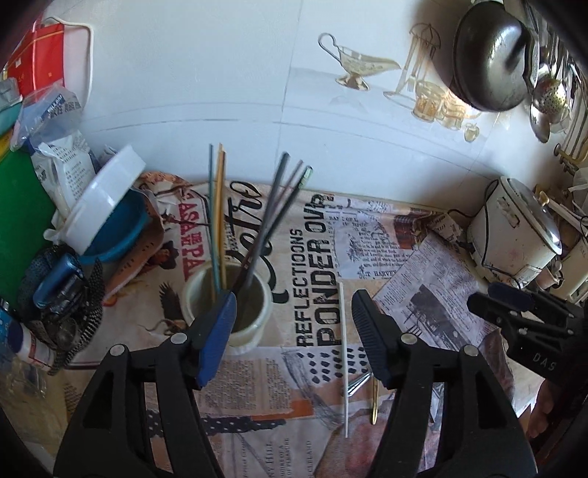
Prompt: Range to the spot at pixel (193,232)?
a: 36.6 cm
b: 56.9 cm
Response: a

Prompt: How far is the white cup @ (255,325) located from the newspaper-covered counter @ (423,294)?
a: 55.3 cm
b: 31.4 cm
Response: b

Prompt: If you measured from the camera, how much farther would the spot at pixel (383,248) be than the newspaper-covered counter @ (423,294)?
a: 6.2 cm
b: 10.0 cm
c: 16.2 cm
Response: a

Prompt: Tell me the distance from the viewpoint to the white cup @ (255,325).
a: 11.8 cm
b: 31.9 cm
c: 19.4 cm
Response: c

Prompt: How far away does the chopsticks @ (266,222) sit from the point where this was shot?
a: 13.8 cm
b: 21.0 cm
c: 9.0 cm
Response: b

Prompt: Give me the depth of the spot at pixel (248,301).
a: 6.1 cm
b: 45.2 cm
c: 23.2 cm
d: 11.9 cm
Response: c

Prompt: Could you work out the distance between the spot at pixel (128,311) and the spot at pixel (193,232)?
a: 38.0 cm
b: 8.4 cm
c: 17.8 cm
d: 3.9 cm
Response: c

